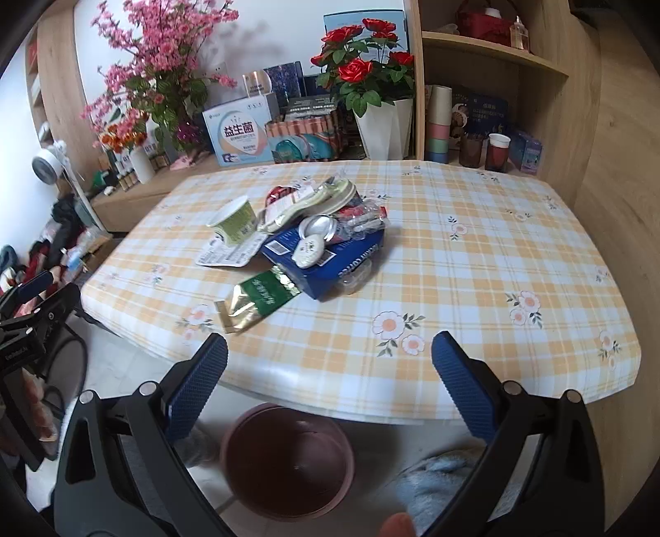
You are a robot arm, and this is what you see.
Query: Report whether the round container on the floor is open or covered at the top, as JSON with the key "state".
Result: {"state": "open"}
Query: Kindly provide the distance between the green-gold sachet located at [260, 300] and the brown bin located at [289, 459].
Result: 538 millimeters
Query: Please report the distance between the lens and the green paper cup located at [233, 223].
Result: 384 millimeters
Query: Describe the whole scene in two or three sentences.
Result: A table with a yellow and white checked floral cloth holds a small pile of mixed packaging, including a paper cup, a blue box and a green and gold packet. Behind it are pink and red flowers, boxes and wooden shelves. Two black gripper arms with blue pads reach in from the bottom, and a round bin stands on the floor between them.
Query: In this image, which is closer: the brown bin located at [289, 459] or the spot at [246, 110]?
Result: the brown bin located at [289, 459]
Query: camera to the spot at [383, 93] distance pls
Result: 531 millimeters
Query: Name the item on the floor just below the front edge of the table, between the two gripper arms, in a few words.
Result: A brownish-pink round bin
